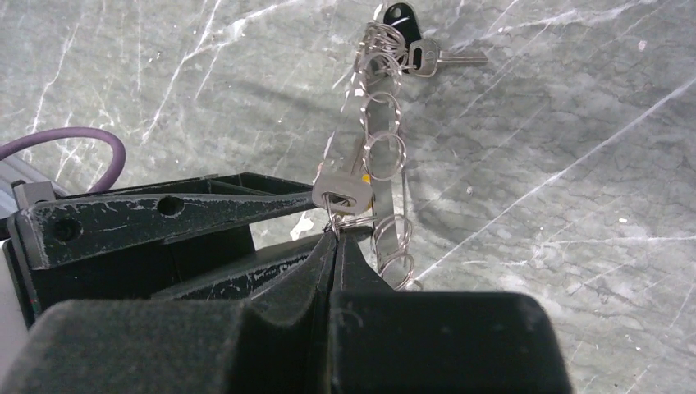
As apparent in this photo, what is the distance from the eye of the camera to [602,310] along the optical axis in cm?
25.2

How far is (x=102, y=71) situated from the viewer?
0.367m

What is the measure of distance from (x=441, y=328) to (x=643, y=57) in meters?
0.257

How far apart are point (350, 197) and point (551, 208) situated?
0.555 ft

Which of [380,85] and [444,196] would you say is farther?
[444,196]

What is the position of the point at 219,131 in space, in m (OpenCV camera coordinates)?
(-0.126, -0.059, 0.332)

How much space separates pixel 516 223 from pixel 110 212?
24.4 centimetres

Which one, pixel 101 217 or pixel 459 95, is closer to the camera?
pixel 101 217

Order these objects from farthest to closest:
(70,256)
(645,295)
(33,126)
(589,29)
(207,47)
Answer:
1. (33,126)
2. (207,47)
3. (645,295)
4. (589,29)
5. (70,256)

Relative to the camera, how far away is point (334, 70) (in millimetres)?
277

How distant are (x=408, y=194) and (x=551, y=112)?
113mm

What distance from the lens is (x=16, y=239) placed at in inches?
4.91

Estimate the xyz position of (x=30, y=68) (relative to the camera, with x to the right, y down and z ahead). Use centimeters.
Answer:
(-37.2, -14.6, 40.6)

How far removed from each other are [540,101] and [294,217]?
217mm

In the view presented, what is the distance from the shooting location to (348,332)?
0.032 metres

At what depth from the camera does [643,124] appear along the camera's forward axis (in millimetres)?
216

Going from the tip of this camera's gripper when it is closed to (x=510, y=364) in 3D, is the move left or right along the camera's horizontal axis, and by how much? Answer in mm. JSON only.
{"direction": "right", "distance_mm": 19}

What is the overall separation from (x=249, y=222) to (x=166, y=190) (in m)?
0.049

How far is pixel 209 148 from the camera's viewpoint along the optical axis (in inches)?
13.43

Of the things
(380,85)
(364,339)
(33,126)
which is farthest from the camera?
(33,126)

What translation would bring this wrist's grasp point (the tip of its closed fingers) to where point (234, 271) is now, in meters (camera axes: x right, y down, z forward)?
(-0.045, 0.013, 0.001)

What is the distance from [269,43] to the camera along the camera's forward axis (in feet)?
0.954

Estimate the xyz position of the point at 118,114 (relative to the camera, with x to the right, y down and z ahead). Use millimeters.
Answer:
(-250, -86, 375)

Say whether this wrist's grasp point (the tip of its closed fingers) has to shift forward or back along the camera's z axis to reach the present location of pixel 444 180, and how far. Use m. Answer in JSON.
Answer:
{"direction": "forward", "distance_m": 0.119}

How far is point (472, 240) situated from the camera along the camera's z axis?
272 mm

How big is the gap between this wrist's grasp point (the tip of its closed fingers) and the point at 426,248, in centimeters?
15.4

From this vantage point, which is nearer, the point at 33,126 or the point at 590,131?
the point at 590,131
